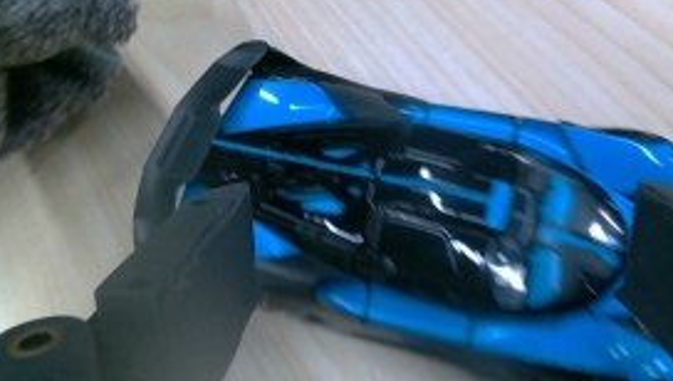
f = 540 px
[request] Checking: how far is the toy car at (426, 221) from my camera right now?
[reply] Roughly 123 millimeters.
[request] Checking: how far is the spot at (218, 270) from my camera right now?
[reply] Roughly 80 millimeters.
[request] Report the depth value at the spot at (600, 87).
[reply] Roughly 164 millimeters.
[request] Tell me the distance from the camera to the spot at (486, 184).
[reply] Roughly 125 millimeters.
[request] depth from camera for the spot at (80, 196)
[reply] Roughly 187 millimeters.
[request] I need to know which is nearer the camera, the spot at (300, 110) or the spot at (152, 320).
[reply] The spot at (152, 320).
